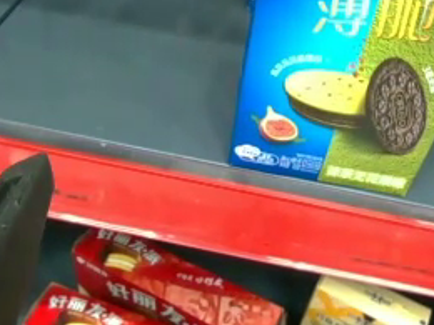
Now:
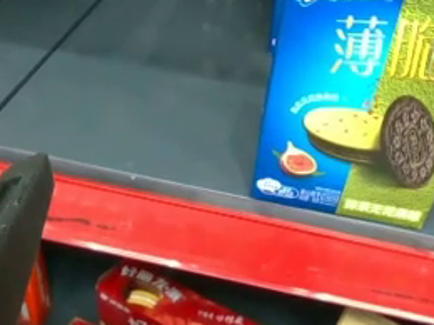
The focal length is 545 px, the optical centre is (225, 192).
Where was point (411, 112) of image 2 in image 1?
[398, 75]
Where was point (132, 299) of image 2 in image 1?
[110, 262]
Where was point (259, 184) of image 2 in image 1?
[237, 150]
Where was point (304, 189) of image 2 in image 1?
[285, 155]
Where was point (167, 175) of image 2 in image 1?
[140, 142]
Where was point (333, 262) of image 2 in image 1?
[314, 231]
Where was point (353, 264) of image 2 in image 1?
[335, 233]
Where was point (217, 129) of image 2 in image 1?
[193, 90]
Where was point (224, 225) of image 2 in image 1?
[201, 194]
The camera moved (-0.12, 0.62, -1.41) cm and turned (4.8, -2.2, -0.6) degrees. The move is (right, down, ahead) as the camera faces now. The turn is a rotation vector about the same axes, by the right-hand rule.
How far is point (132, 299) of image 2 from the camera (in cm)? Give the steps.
In image 1: (110, 262)
Lens distortion: small
Without the rotation = (110, 262) rotated by (-4.8, 2.2, 0.6) degrees = (129, 307)
Disparity in y = 307 - 299 = 8 px, too small to triangulate
Depth by eye ≈ 58.2 cm
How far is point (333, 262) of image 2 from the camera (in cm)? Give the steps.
In image 1: (314, 231)
Lens distortion: small
Without the rotation = (314, 231) rotated by (-4.8, 2.2, 0.6) degrees = (336, 279)
Disparity in y = 279 - 262 = 17 px
Pixels from centre = 279 - 192 = 87 px
Depth = (focal length * move down - pixels from centre * move ahead) / disparity = (545 * 0.62 - 87 * (-1.41)) / 17 = (337.9 - (-122.67)) / 17 = 460.57 / 17 = 27.1 cm
